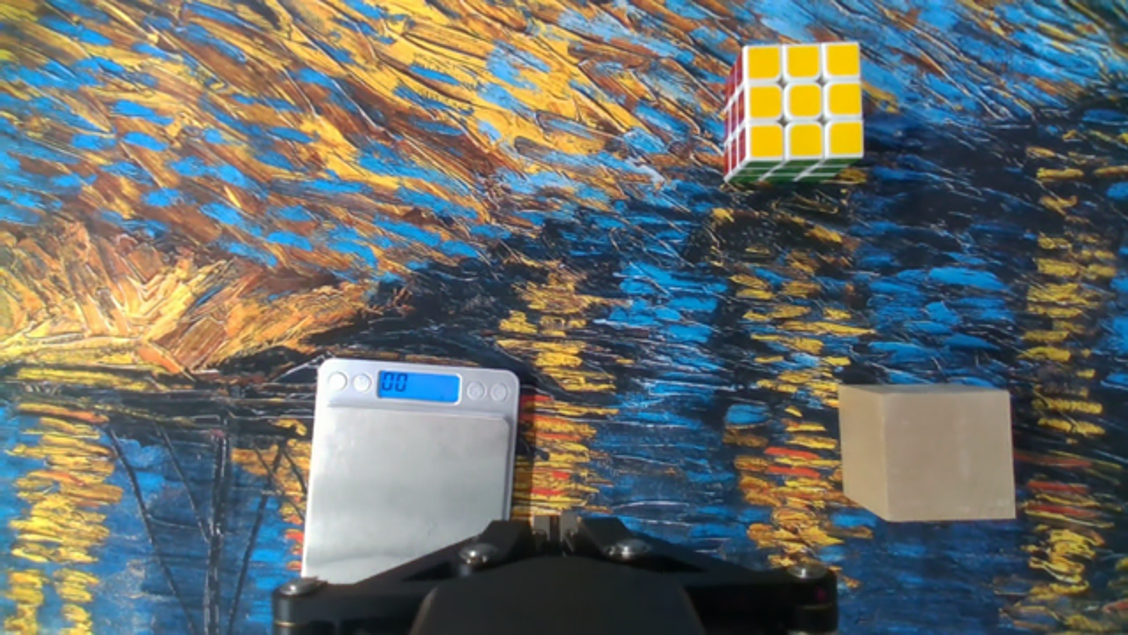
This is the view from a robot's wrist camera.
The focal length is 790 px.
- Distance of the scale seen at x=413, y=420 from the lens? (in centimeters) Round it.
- About 41 centimeters.
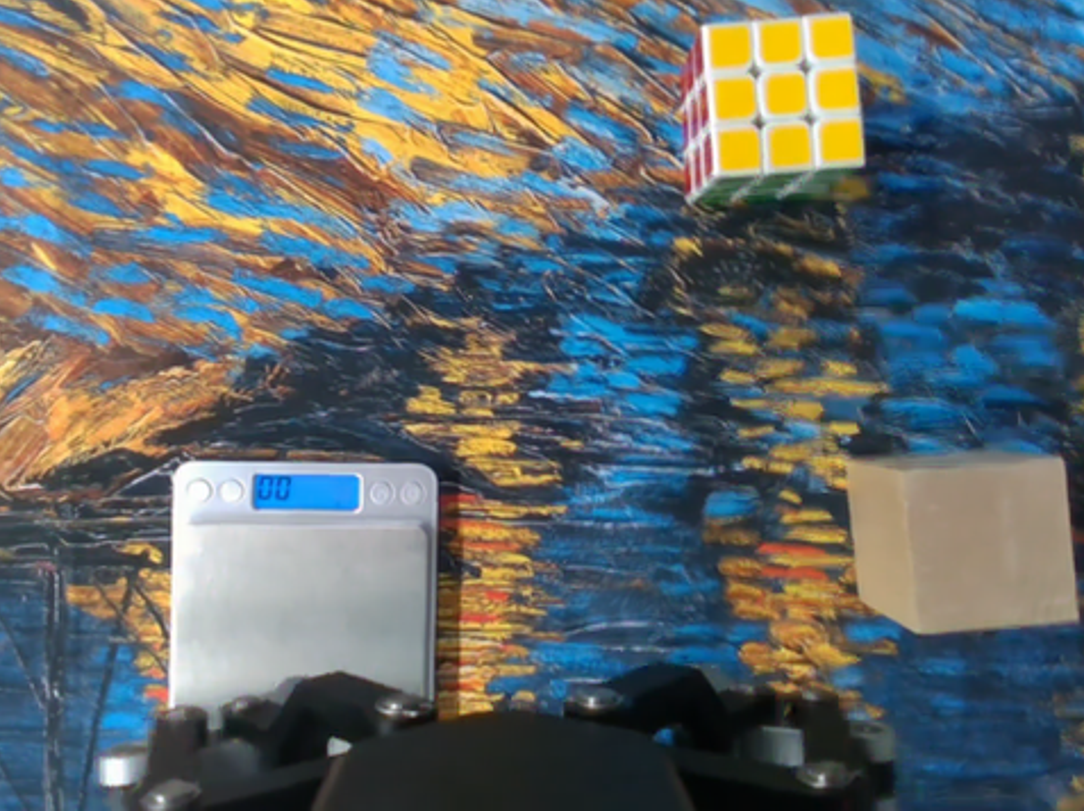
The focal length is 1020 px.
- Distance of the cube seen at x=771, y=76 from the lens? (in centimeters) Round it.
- About 37 centimeters.
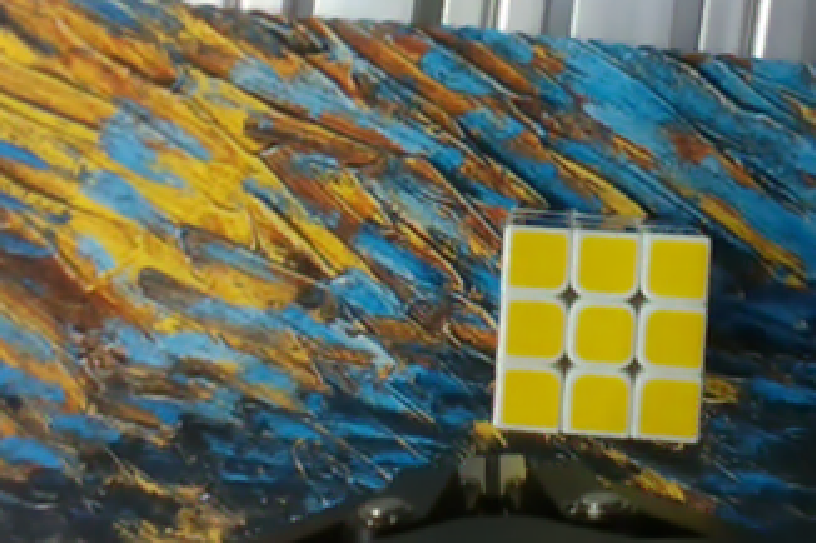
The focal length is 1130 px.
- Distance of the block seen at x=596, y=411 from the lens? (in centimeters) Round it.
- About 34 centimeters.
